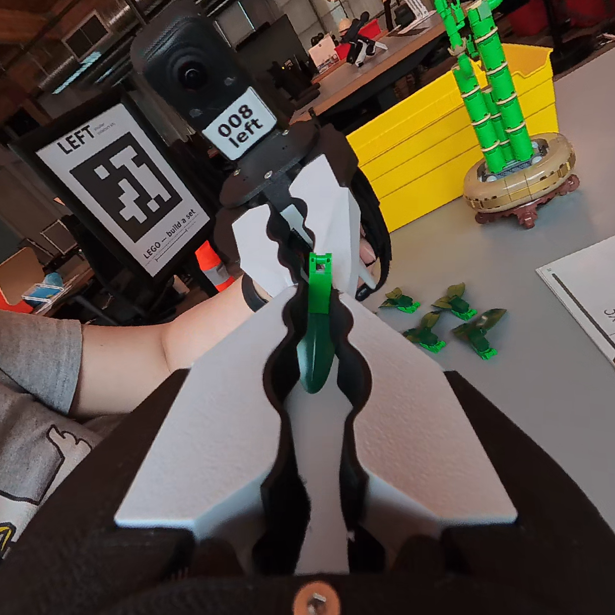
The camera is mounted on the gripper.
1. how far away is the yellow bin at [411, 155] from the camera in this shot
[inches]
Roughly 19.2 in.
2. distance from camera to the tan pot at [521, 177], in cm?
Roughly 36.0 cm.
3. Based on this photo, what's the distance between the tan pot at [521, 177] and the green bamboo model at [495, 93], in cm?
Roughly 7.5 cm.
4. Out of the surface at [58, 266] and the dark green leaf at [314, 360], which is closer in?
The dark green leaf at [314, 360].
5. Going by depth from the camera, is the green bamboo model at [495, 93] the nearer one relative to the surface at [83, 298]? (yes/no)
Yes.
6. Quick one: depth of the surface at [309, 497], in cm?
Roughly 28.6 cm.
